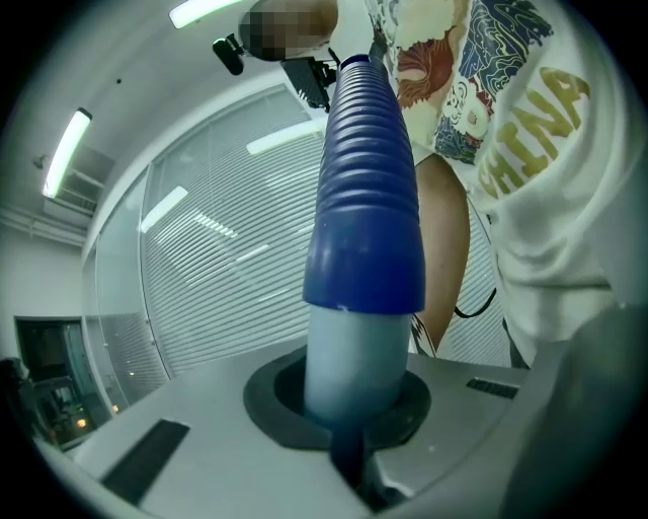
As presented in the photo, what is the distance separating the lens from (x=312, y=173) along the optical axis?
59.9 centimetres

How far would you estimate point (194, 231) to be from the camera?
23.10 inches

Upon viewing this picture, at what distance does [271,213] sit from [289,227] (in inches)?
3.93

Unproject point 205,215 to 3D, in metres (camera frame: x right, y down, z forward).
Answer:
(-0.577, -0.219, 0.595)

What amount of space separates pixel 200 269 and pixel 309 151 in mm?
721

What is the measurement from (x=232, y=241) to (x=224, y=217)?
0.427ft

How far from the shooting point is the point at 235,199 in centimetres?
59.8

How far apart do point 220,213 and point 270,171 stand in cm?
29.6

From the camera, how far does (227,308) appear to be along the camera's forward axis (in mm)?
537

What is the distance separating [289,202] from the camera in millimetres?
585

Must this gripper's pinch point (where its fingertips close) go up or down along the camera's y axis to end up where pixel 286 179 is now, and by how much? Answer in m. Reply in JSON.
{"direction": "up", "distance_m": 0.405}

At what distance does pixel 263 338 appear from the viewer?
518 mm

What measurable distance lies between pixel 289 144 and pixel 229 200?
39.0 cm

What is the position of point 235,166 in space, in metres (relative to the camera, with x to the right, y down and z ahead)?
(-0.456, -0.473, 0.623)

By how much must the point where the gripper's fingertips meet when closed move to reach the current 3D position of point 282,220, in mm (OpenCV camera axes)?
(-181, -215, 466)

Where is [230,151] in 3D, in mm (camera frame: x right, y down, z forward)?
(-523, -597, 640)

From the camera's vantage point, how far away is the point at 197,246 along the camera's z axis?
0.576 metres

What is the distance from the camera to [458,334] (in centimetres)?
46.6

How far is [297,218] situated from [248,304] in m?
0.382

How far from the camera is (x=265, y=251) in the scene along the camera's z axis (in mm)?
562

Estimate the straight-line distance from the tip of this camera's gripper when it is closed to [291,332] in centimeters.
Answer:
47.5
